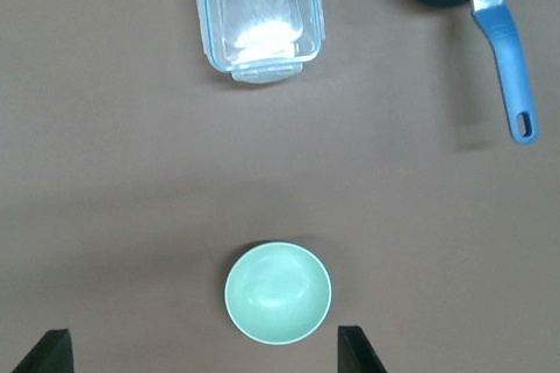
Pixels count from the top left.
Suppose the blue handle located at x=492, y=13 gets bumped rightward in the photo. Does that move it toward the centre? no
If you push the blue handle toward the centre of the photo, on which side of it are you, left or right? right
